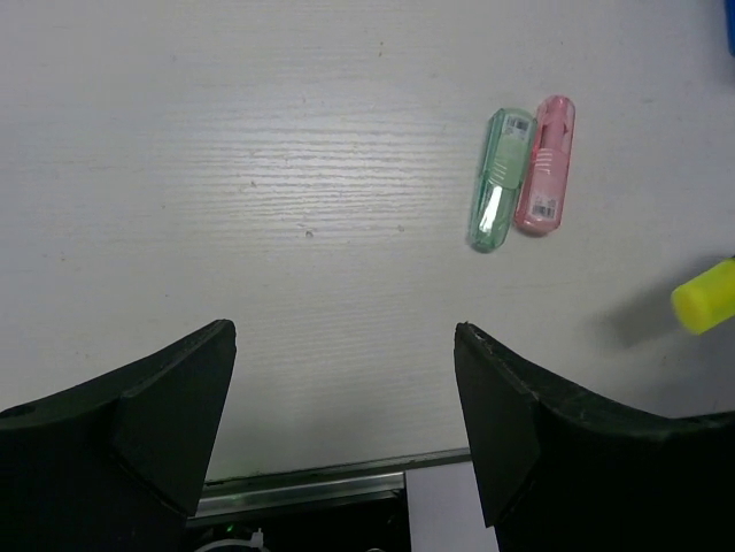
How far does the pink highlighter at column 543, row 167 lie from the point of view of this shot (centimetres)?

27 cm

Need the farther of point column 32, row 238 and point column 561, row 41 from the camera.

point column 561, row 41

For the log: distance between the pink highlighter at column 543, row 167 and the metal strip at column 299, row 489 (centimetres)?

23 cm

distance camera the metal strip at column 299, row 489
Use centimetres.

25 cm

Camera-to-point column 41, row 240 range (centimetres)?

24 cm

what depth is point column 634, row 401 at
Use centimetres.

28 cm

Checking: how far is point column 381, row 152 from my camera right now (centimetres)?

27 cm

